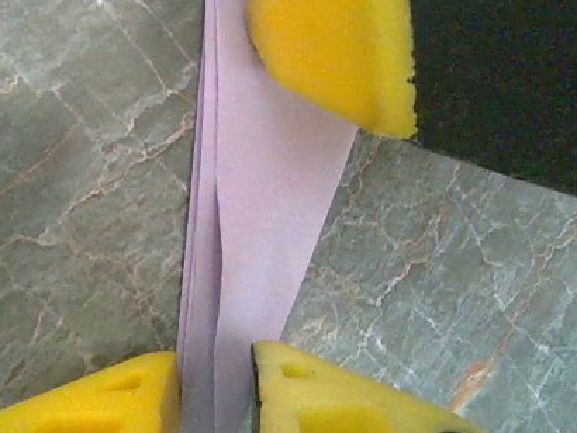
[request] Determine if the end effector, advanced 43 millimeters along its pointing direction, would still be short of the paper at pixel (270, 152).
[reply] no
